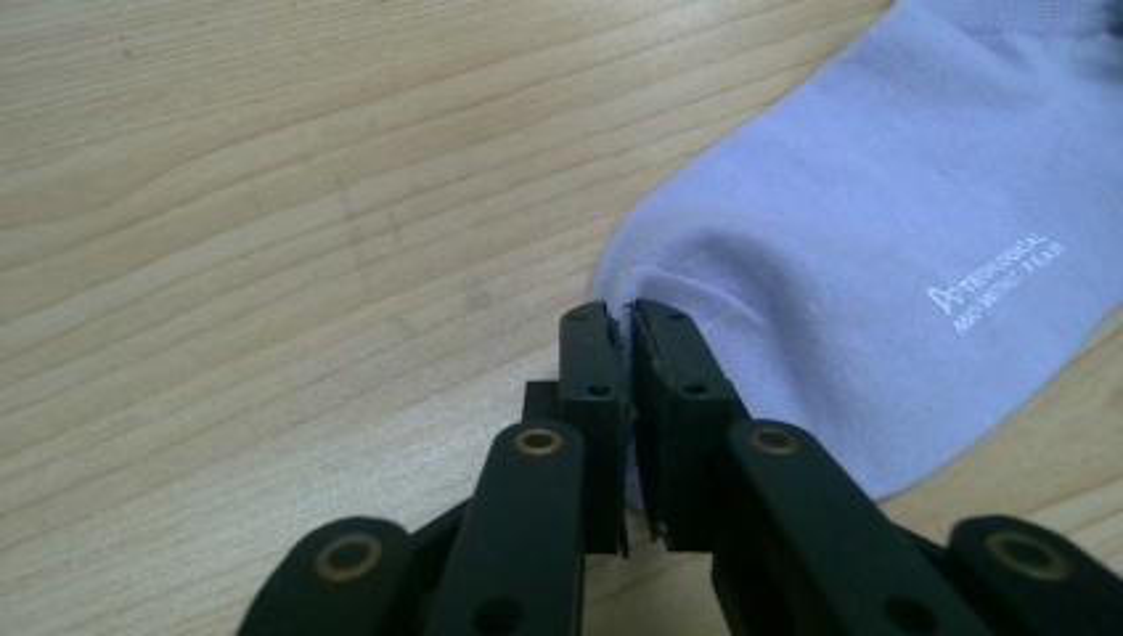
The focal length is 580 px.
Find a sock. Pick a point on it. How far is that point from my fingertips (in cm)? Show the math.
Where the fingertips would meet: pixel (610, 356), depth ≈ 11.4 cm
Sock: pixel (878, 245), depth ≈ 10.7 cm
Forward = object depth − fingertip depth = 10.7 − 11.4 = -0.7 cm
Right of the fingertips ≈ 5.0 cm
Down from the fingertips ≈ -2.1 cm
Straight-line distance = √(forward² + right² + down²) = √((-0.7)² + 5.0² + (-2.1)²) = 5.5 cm
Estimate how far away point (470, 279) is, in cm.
12.4
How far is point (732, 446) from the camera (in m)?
0.070
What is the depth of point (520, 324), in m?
0.120
